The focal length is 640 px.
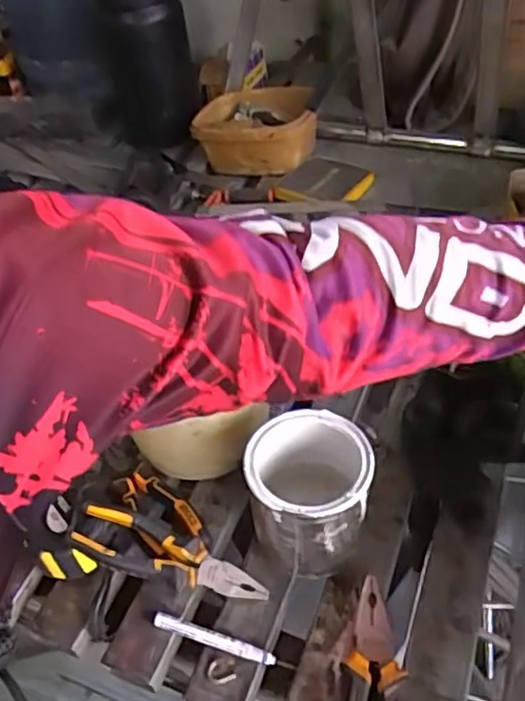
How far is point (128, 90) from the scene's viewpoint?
1084 mm

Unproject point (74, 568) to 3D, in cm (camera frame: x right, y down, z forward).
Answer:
(-16.4, 19.0, 54.1)

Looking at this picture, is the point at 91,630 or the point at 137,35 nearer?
the point at 91,630

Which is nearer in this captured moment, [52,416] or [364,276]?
[52,416]

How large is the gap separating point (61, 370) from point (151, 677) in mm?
359

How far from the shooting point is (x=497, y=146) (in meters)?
0.960

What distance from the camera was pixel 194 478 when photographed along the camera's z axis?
619 millimetres

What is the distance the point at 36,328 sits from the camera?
0.763ft

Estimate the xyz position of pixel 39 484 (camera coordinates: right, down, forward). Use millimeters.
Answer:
(-93, 56, 258)

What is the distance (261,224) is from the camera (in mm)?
331

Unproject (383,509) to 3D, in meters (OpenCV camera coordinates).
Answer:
(0.110, 0.147, 0.586)

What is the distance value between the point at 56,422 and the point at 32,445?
1.3 cm

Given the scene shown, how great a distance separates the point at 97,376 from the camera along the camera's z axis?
10.27 inches

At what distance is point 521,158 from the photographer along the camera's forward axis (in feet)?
3.122

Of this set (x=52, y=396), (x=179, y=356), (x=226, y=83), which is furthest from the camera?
(x=226, y=83)

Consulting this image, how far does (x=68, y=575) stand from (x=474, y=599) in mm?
343

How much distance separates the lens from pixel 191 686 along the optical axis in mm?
493

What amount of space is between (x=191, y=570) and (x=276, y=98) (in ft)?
2.526

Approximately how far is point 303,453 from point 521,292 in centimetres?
28.5

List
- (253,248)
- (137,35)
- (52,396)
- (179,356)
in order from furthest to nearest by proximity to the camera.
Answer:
(137,35) > (253,248) > (179,356) > (52,396)

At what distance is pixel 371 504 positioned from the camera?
59.5 centimetres

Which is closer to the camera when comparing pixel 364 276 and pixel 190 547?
pixel 364 276

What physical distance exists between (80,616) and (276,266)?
386 mm
